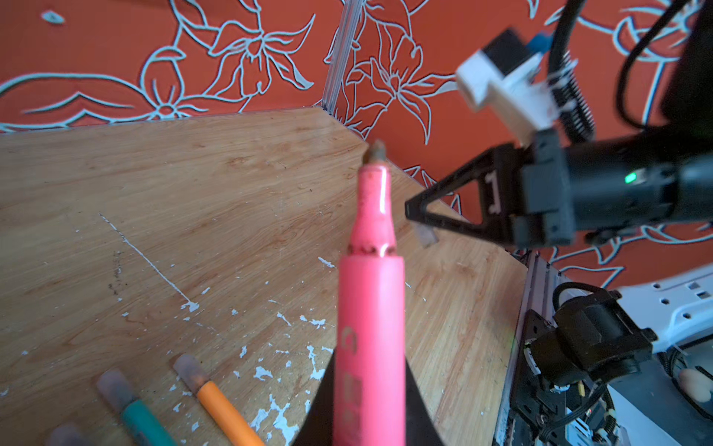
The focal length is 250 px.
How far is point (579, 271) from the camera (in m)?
0.595
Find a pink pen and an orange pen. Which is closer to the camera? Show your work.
Pink pen: pixel (370, 356), depth ≈ 5.4 cm
Orange pen: pixel (226, 420), depth ≈ 22.1 cm
Comparison: 5.4 < 22.1
Closer to the camera: pink pen
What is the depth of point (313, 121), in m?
0.701
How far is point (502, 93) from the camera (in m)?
0.177
